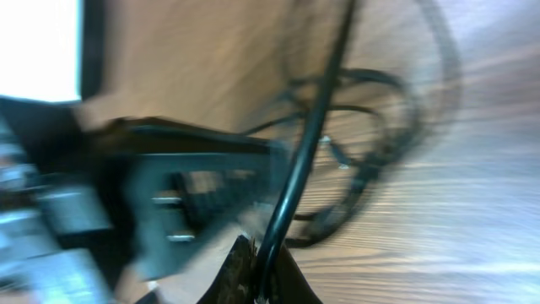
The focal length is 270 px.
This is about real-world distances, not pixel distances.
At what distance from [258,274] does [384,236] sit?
25.9 centimetres

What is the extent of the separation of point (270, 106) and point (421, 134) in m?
0.167

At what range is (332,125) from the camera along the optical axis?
11.28 inches

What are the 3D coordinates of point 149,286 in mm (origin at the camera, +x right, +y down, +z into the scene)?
(-390, 450, 900)

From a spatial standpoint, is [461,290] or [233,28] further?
[233,28]

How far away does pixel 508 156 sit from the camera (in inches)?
7.93

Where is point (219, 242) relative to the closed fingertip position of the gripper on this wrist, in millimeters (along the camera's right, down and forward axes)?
(-91, 140, 423)

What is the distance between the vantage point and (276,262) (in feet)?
0.243

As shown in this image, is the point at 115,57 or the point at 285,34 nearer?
the point at 285,34

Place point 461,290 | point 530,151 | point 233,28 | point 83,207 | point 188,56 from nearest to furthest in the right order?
1. point 83,207
2. point 530,151
3. point 461,290
4. point 233,28
5. point 188,56

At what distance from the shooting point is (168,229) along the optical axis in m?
0.122

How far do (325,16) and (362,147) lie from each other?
130mm

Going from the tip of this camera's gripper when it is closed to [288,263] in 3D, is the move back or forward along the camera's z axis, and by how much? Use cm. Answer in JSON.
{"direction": "back", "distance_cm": 2.1}

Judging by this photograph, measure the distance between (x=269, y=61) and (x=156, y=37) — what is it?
0.771 ft

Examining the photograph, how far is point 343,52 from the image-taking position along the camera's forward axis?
0.836 feet

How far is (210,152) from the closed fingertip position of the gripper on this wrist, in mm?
50

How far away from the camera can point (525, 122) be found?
190 millimetres

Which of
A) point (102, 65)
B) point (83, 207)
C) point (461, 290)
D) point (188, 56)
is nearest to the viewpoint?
point (83, 207)

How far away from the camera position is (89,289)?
104 mm

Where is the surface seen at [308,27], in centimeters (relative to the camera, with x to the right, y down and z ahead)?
(4.0, -12.1, 26.9)

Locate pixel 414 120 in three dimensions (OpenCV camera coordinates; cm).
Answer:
(12.7, -2.6, 23.5)

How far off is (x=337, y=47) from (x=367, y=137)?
90mm

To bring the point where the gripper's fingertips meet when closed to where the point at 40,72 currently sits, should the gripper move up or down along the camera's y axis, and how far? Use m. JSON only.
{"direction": "up", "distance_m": 0.062}

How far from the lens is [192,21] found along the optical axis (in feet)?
1.219

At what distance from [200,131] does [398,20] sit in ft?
0.617

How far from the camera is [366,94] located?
0.254 m

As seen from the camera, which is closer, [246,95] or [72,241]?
[72,241]
